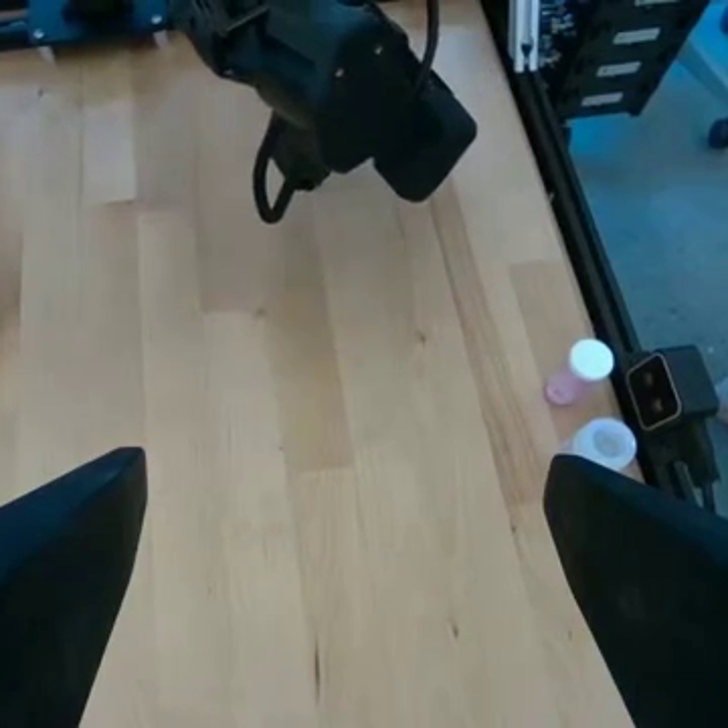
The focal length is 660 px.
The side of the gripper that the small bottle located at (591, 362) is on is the right.
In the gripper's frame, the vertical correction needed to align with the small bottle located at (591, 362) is 3.1 inches down.
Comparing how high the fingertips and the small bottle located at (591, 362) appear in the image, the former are lower.
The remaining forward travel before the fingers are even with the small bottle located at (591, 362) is 11.2 inches.
